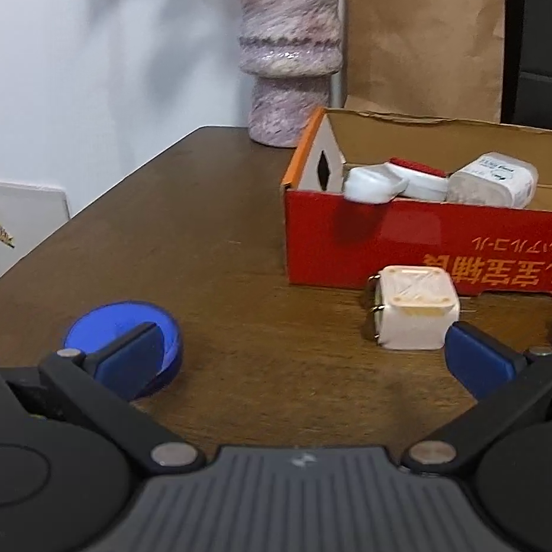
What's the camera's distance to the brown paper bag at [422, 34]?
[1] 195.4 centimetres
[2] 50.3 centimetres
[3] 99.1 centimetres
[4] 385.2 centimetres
2
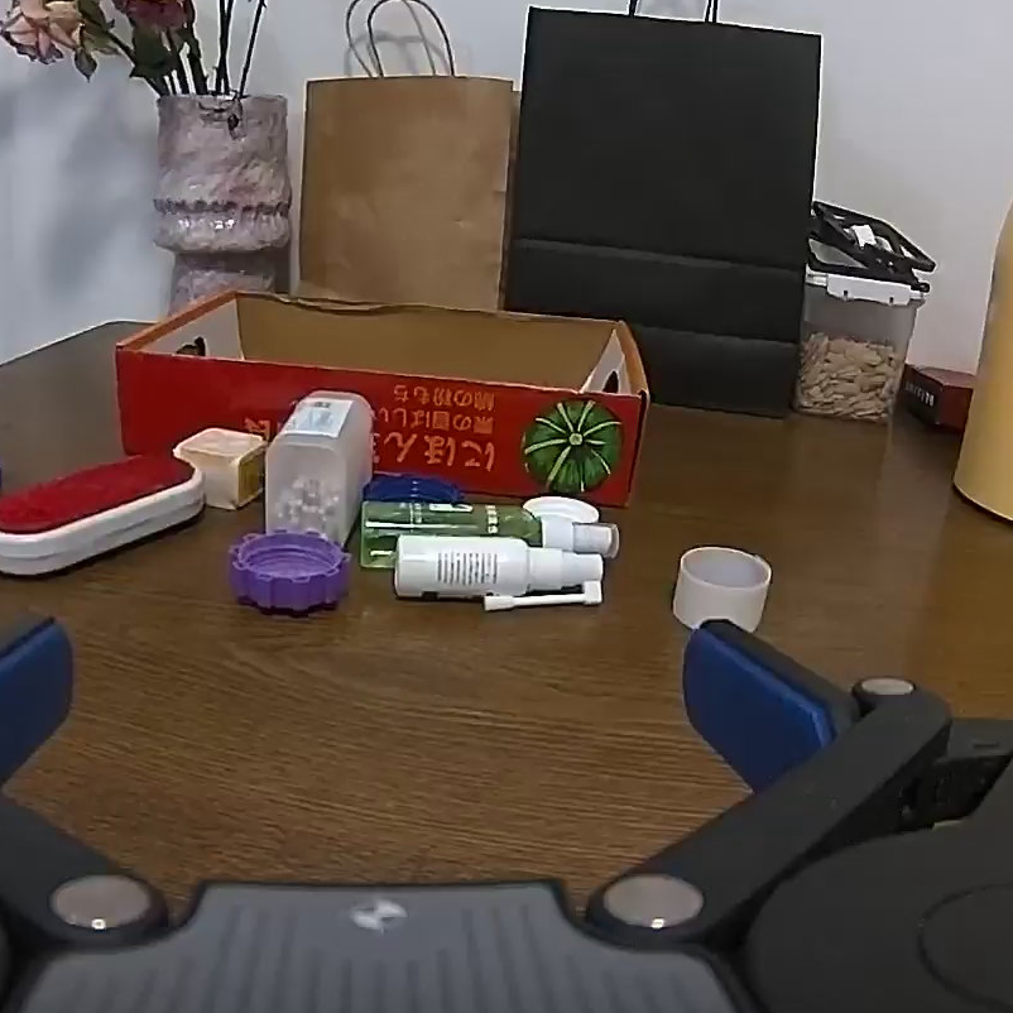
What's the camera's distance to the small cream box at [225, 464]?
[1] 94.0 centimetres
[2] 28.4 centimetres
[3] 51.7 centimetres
3
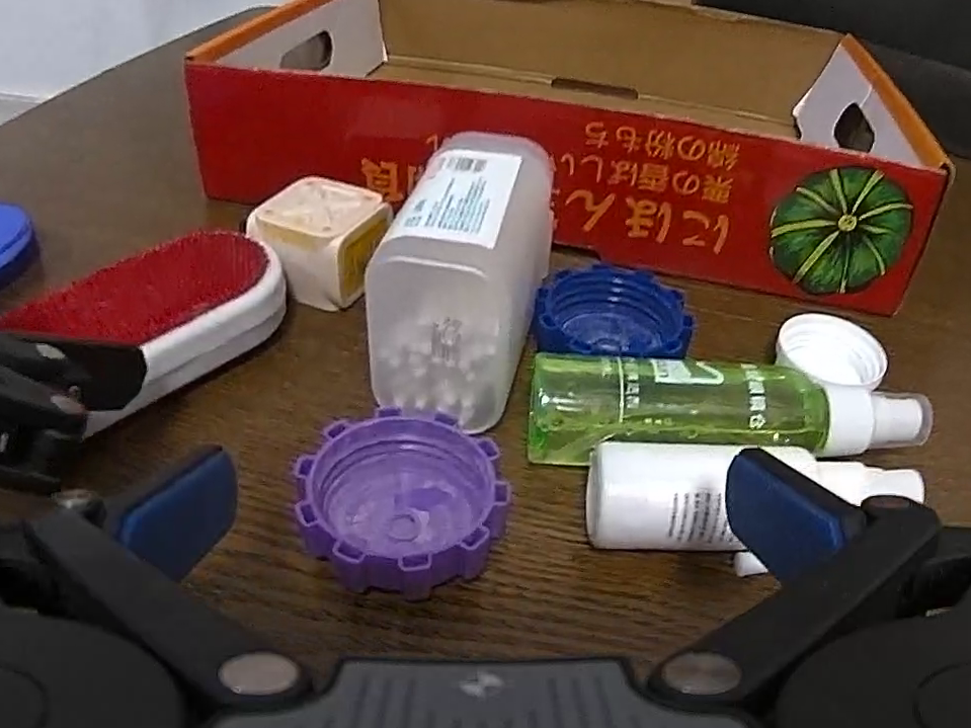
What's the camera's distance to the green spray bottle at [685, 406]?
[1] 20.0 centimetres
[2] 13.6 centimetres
1
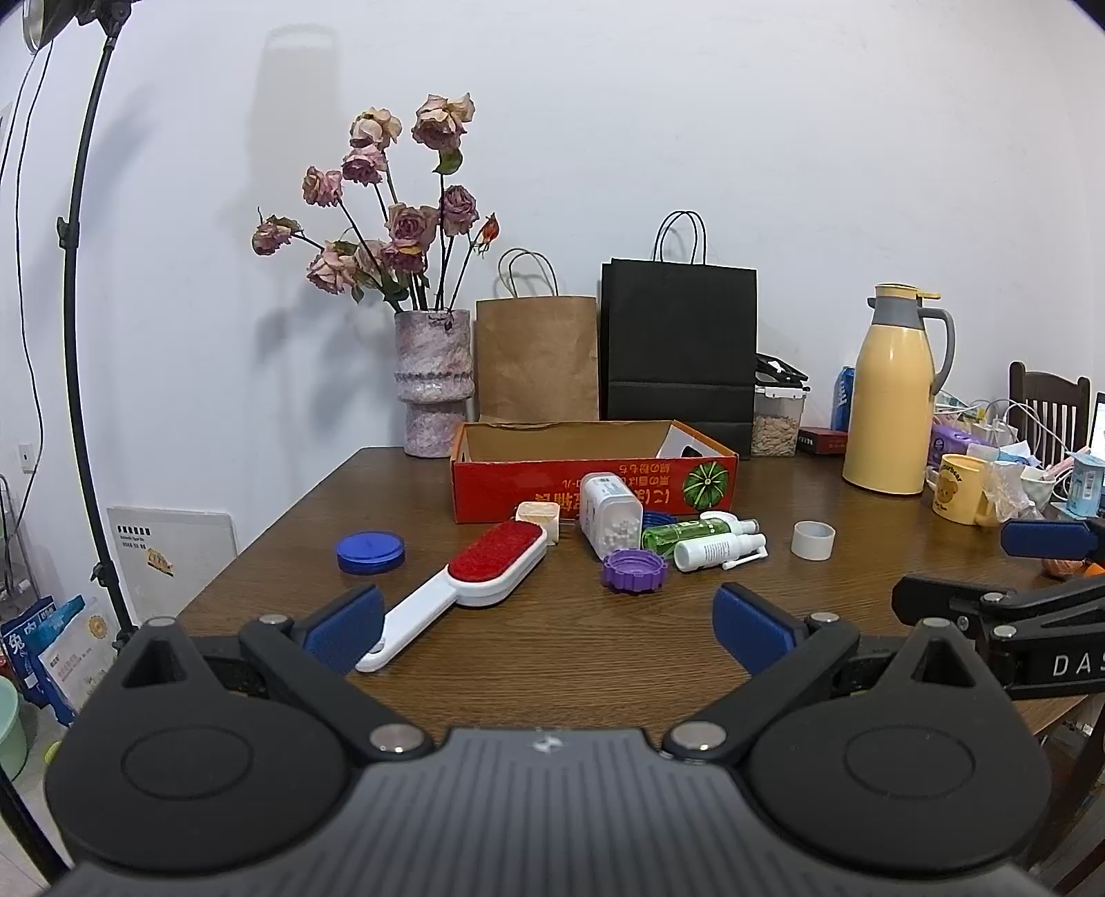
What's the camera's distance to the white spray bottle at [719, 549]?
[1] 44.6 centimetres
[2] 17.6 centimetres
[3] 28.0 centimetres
1
